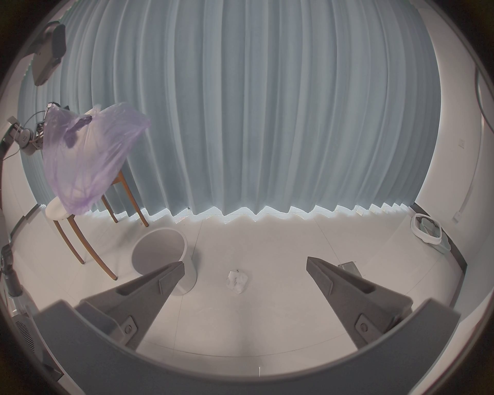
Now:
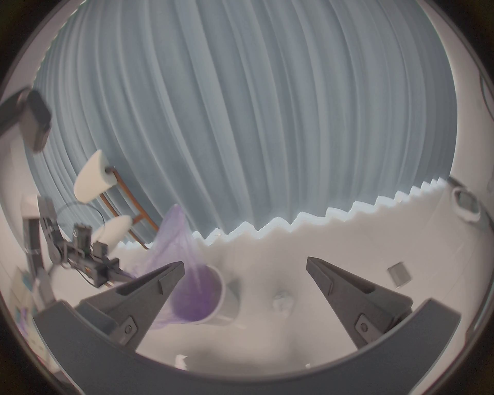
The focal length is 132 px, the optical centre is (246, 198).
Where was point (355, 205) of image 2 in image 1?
[316, 208]
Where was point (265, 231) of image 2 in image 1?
[232, 218]
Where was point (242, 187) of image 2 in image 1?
[218, 171]
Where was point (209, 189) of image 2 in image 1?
[188, 166]
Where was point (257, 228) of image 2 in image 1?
[224, 214]
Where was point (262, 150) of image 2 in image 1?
[242, 143]
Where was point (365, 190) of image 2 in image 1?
[327, 197]
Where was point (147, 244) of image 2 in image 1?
[115, 215]
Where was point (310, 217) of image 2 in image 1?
[274, 212]
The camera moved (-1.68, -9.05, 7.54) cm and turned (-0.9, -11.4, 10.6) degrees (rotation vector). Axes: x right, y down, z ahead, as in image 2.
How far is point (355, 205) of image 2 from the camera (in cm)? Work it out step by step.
In image 1: (316, 208)
Lens distortion: too large to triangulate
Depth: about 73.9 cm
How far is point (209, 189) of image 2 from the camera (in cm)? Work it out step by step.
In image 1: (188, 166)
Lens distortion: small
Without the rotation = (188, 166) rotated by (0.9, 11.4, -10.6) degrees = (212, 174)
Disparity in y = 174 - 189 = -15 px
Pixels from centre = 174 - 198 = -24 px
Depth = (focal length * move down - pixels from centre * move ahead) / disparity = (132 * (-9.05) - (-24) * 7.54) / (-15) = (-1194.6 - (-180.96)) / (-15) = -1013.64 / (-15) = 67.6 cm
